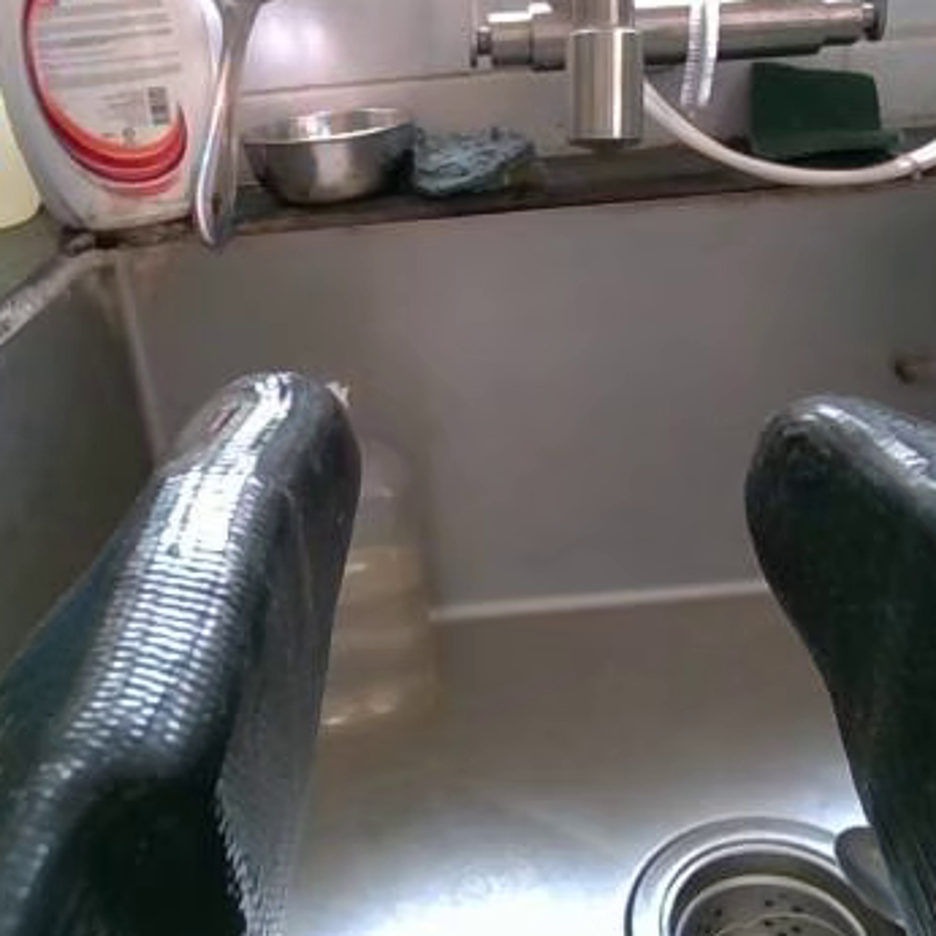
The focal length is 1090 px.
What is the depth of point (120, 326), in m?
0.508
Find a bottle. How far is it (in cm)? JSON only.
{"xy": [99, 20], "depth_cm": 47.5}
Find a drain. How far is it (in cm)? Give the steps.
Position in the image: (750, 923)
Edge pixels: (630, 918), (880, 918)
Size in the image = 880 − 630 = 250 px
Actual size ≈ 9.3 cm
Depth = focal length × actual size / size in the image = 1090 × 9.3 / 250 = 40.5 cm
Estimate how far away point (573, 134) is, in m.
0.323
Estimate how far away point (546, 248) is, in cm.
51.1
